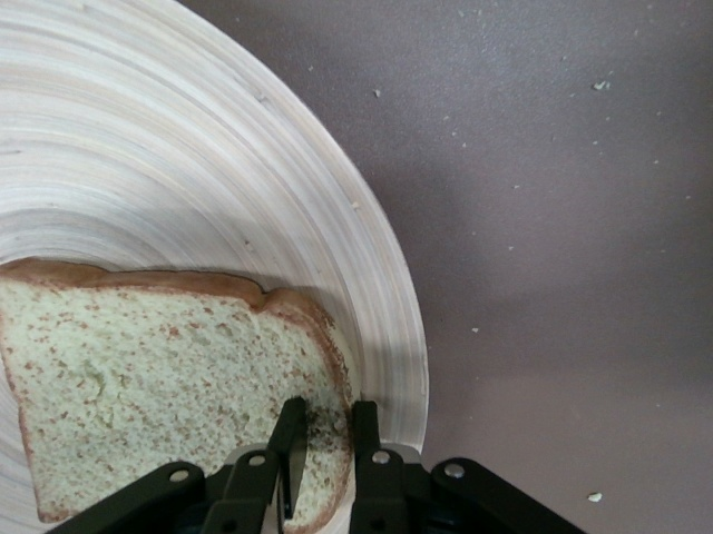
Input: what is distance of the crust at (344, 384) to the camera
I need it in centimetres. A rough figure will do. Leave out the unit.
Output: 15
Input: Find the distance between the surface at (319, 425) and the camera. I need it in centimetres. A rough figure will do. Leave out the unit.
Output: 15
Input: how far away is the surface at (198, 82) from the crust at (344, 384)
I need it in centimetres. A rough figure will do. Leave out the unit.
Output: 11
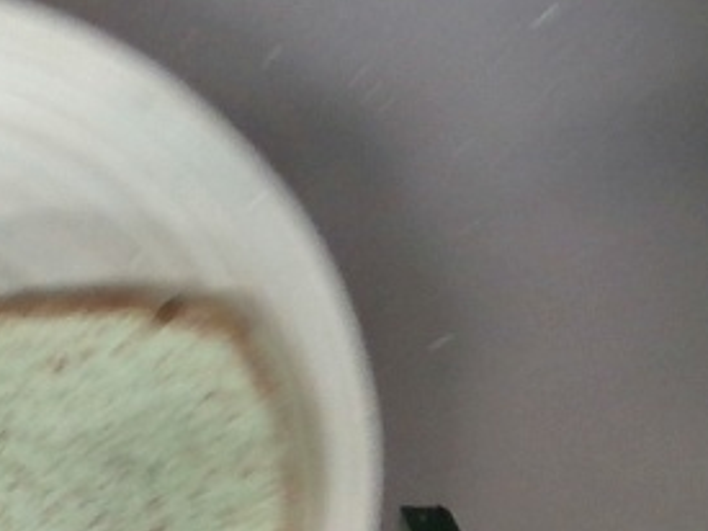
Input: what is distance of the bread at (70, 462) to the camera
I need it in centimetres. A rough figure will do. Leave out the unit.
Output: 31
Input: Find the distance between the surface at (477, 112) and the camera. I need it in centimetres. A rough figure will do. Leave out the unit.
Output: 32
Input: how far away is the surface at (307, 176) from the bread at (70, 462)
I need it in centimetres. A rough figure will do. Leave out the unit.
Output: 12
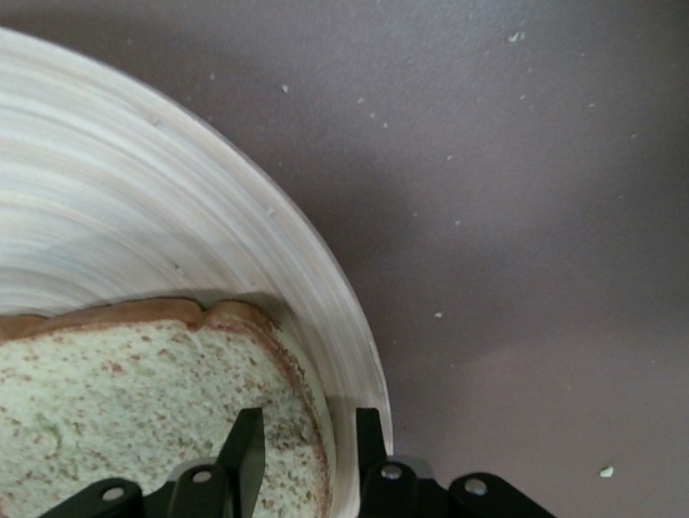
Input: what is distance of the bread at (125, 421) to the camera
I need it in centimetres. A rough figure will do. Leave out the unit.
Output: 17
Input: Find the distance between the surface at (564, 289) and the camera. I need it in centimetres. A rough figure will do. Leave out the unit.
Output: 19
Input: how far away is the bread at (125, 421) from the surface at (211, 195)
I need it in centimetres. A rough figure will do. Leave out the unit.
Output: 9
